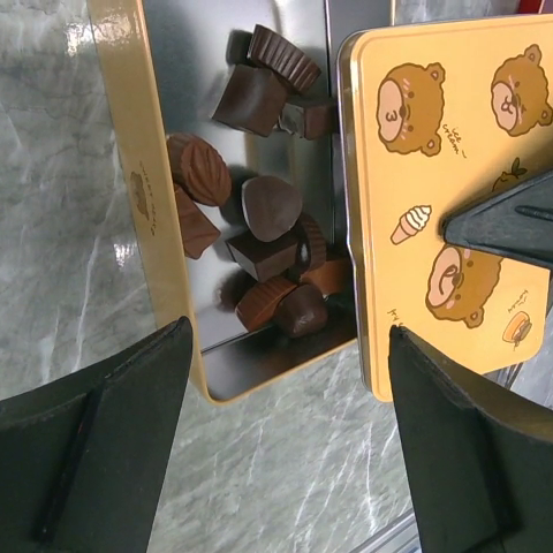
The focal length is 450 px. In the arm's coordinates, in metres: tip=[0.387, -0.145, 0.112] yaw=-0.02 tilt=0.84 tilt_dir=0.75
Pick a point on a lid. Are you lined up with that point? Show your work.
Lid: pixel (453, 106)
Where the gripper would land if lowered vertically: (170, 261)
Offset right in the picture: about 0.110 m
Offset up in the picture: about 0.073 m
Picture right, in the arm's axes = (cos(yaw), sin(yaw)) = (cos(-0.02), sin(-0.02)) = (1.000, -0.020)
Picture up, in the arm's axes = (-sin(yaw), cos(yaw)) = (0.020, 1.000)
Move = offset right * picture right + offset up * picture up = 0.110 * (1.000, -0.020) + 0.073 * (0.020, 1.000) = (0.111, 0.071) m
Target = tip + move = (0.387, -0.145) + (0.111, 0.071) = (0.498, -0.074) m
Length of the move = sqrt(0.111^2 + 0.071^2) = 0.132 m
Lined up (within 0.02 m)? 0.132 >= 0.02, so no
